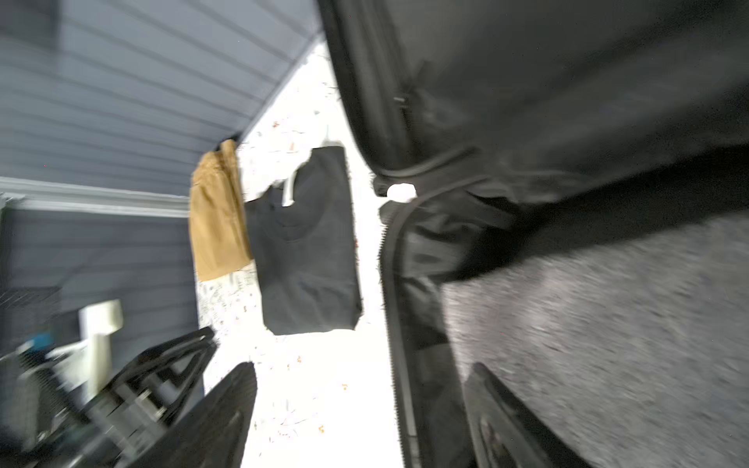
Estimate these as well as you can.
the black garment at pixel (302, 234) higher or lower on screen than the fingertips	Higher.
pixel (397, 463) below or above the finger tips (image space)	Below.
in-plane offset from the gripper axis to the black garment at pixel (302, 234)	8.5 cm left; 10.1 cm down.
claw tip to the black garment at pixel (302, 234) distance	32.1 cm.
